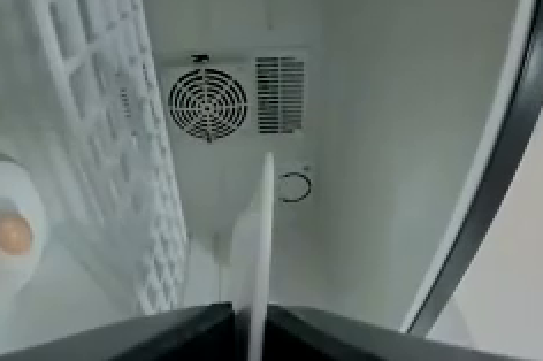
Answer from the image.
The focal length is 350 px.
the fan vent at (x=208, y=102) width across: 77 mm
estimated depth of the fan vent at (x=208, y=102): 339 mm
